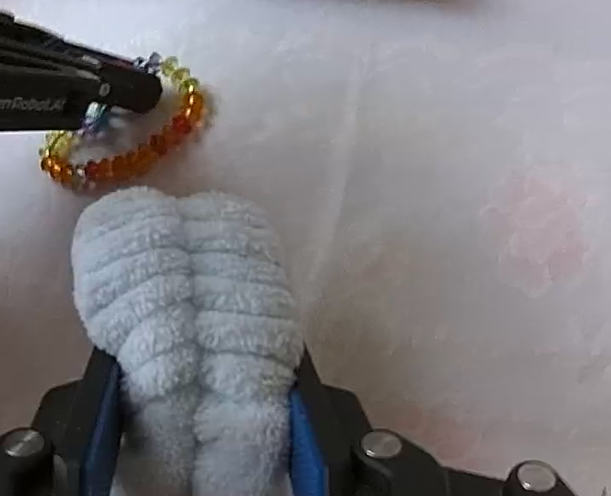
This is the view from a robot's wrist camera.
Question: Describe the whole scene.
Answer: A pale, fluffy, ribbed item is held between the jaws of a black and blue gripper in the foreground. At the upper left, another black gripper holds a beaded loop in orange, yellow and other colours. The surface below is whitish with faint pink flower-like patterns.

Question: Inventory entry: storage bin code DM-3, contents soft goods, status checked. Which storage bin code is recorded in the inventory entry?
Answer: The recorded storage bin code is DM-3.

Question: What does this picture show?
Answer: One gripper holds a pale, fluffy, ribbed item while another dark gripper holds a colourful beaded bracelet above a whitish cloth.

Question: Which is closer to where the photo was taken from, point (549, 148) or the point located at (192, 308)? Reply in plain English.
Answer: Going with the point located at (192, 308).

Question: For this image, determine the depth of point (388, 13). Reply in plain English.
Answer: Somewhere near 9.1 in.

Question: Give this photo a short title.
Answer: Grippers with bracelet and fluffy fabric

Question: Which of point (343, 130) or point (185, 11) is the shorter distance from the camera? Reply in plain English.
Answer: Point (343, 130) is in front.

